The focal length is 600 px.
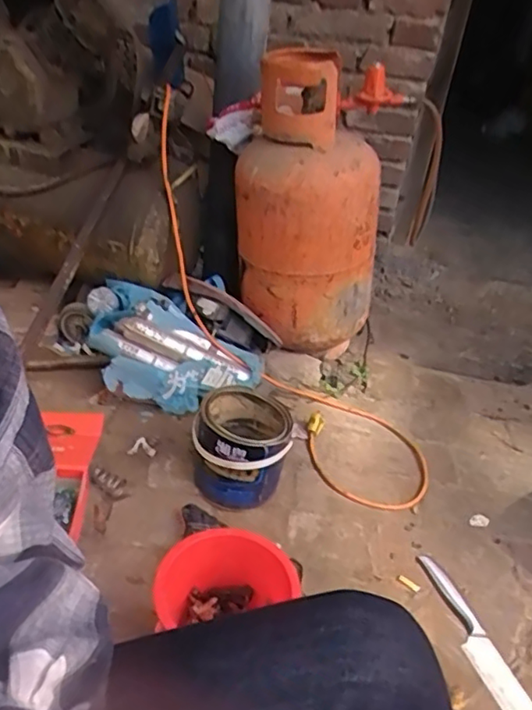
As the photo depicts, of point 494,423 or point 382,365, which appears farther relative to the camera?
point 382,365

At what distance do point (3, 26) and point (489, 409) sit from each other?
1268 mm

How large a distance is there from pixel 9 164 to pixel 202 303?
1.699 ft

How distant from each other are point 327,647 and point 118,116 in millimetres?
1359

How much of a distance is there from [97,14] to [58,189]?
1.160 feet

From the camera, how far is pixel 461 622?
0.69 meters

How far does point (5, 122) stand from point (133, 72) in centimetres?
33.3

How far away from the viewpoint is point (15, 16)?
117.3 centimetres

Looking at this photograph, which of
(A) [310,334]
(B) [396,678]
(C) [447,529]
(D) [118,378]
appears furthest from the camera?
(A) [310,334]

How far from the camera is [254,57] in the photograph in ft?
4.33

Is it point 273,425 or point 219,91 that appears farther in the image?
point 219,91

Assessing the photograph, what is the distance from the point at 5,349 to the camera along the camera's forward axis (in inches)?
11.22

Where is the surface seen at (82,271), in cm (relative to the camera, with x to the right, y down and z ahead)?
(-41.3, -18.6, 134.4)

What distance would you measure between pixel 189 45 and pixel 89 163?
1.370 feet

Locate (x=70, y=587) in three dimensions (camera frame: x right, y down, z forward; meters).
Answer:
(-0.116, 0.138, 0.350)

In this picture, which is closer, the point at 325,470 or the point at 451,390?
the point at 325,470

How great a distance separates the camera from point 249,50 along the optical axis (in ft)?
4.35

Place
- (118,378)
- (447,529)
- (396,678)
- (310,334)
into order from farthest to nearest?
1. (310,334)
2. (118,378)
3. (447,529)
4. (396,678)

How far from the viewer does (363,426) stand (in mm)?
1251

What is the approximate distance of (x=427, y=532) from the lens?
102.2 centimetres

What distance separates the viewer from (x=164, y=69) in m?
1.46

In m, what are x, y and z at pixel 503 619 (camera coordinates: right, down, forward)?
(0.358, 0.398, 0.895)

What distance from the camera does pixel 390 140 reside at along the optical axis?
149.1 centimetres
